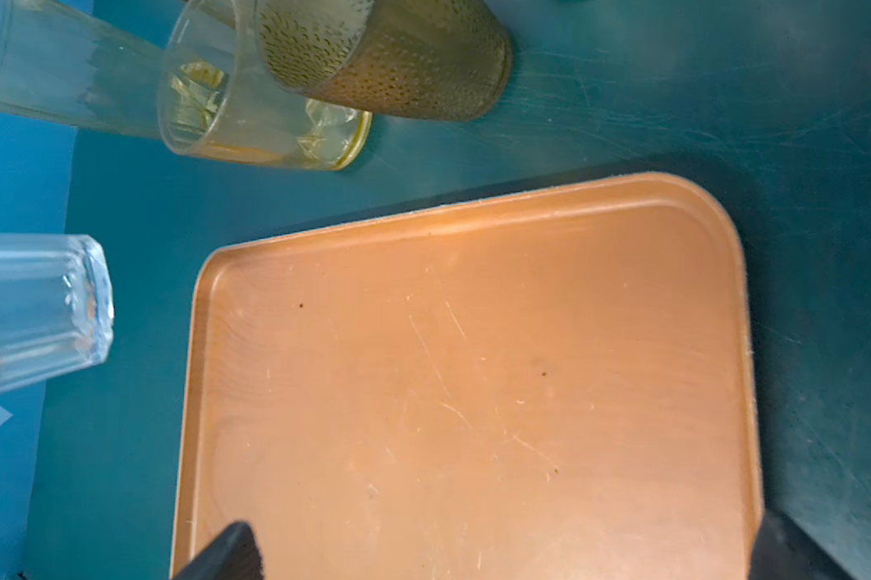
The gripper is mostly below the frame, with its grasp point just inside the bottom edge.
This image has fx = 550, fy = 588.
- claw alignment to the tall amber tumbler at (381, 34): Left 0.036m / up 0.058m.
- the orange tray at (468, 424) offset from the jaw tips along pointing direction: 0.130m.
- fingertips to the tall amber tumbler at (381, 34) along approach axis: 0.144m.
